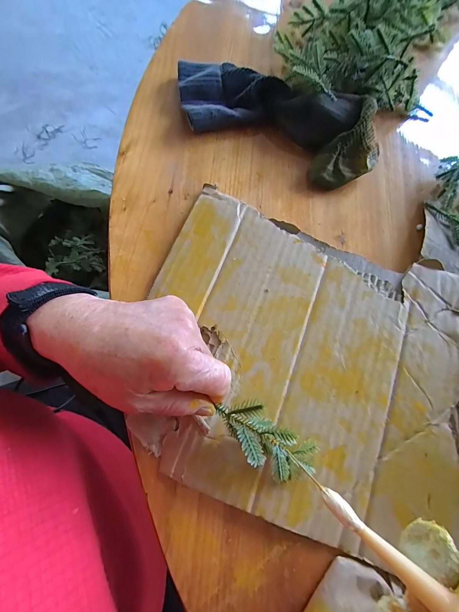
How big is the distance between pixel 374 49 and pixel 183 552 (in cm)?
48.4

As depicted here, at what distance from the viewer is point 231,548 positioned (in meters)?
0.199

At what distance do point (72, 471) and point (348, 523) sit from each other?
18.7 centimetres

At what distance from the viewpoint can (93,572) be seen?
7.52 inches

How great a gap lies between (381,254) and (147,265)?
8.76 inches

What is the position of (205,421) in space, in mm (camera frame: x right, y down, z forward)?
(-18, 86, 217)

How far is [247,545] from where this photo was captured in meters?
0.201

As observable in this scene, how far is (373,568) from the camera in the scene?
0.198m

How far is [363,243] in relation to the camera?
28.9 cm

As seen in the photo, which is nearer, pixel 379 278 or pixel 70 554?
pixel 70 554

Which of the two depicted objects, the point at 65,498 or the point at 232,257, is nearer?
the point at 65,498

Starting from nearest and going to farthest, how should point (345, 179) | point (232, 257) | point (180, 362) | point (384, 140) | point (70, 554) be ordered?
1. point (180, 362)
2. point (70, 554)
3. point (232, 257)
4. point (345, 179)
5. point (384, 140)

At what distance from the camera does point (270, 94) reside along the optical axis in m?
0.312

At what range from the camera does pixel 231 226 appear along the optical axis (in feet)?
0.905

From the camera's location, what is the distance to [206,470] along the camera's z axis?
0.207 m

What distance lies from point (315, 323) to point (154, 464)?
166 millimetres

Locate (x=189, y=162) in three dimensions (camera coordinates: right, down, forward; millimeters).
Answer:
(-41, -149, 304)

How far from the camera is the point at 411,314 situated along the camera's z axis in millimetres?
255

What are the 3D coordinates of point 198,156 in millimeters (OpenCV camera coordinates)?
(-32, -158, 309)

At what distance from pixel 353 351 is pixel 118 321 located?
0.184 metres

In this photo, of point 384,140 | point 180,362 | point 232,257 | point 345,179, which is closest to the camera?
point 180,362

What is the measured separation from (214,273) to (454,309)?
0.696 ft

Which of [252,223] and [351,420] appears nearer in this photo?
[351,420]
